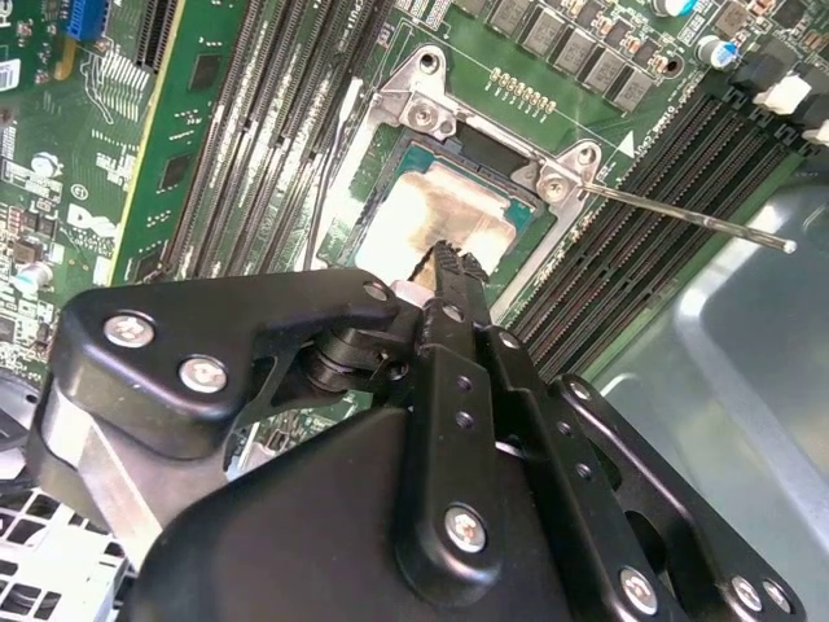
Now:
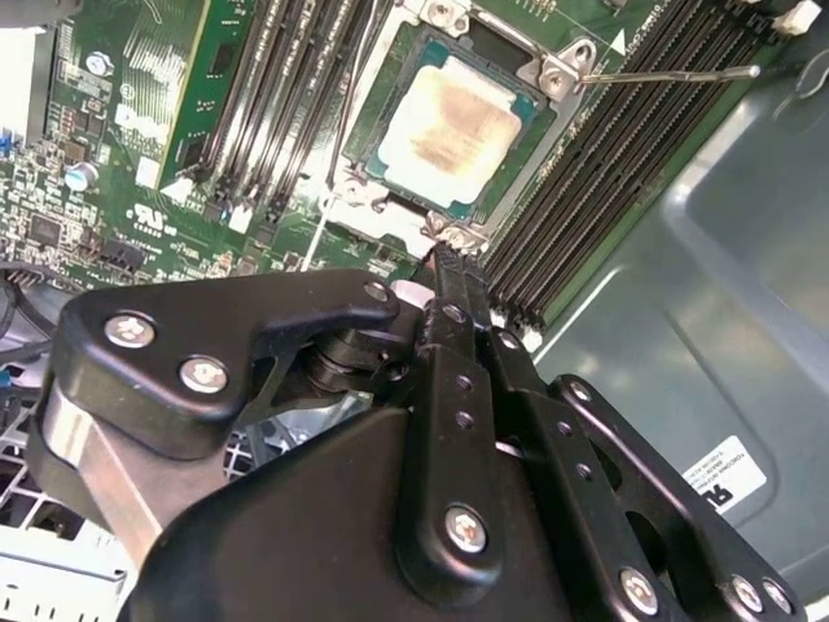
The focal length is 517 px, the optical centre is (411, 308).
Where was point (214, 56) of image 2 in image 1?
[163, 172]
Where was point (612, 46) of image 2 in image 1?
[619, 148]
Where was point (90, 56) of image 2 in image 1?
[35, 157]
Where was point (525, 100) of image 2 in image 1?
[520, 206]
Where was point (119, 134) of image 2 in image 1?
[73, 234]
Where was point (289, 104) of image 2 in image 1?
[256, 208]
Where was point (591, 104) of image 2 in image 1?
[596, 207]
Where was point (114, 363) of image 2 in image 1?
on the gripper
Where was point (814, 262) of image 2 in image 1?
out of view
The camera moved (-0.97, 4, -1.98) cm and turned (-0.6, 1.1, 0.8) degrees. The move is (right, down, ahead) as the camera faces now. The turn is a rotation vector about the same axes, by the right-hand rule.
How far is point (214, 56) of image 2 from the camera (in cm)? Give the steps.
In image 1: (163, 172)
Lens distortion: small
Corrected for the turn = (163, 172) rotated by (0.6, -1.1, -0.8) degrees = (148, 168)
Disparity in y = 168 - 56 = 112 px
Pixels from centre = 168 - 308 = -140 px
Depth = (focal length · move down - pixels from centre · move ahead) / disparity = (517 · 4 - (-140) · (-1.98)) / 112 = (2068 - 277.2) / 112 = 1790.8 / 112 = 16.0 cm
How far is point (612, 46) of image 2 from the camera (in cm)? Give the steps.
In image 1: (619, 148)
Lens distortion: small
Corrected for the turn = (619, 148) rotated by (0.6, -1.1, -0.8) degrees = (606, 140)
Disparity in y = 140 - 46 = 94 px
Pixels from centre = 140 - 308 = -168 px
Depth = (focal length · move down - pixels from centre · move ahead) / disparity = (517 · 4 - (-168) · (-1.98)) / 94 = (2068 - 332.64) / 94 = 1735.36 / 94 = 18.5 cm
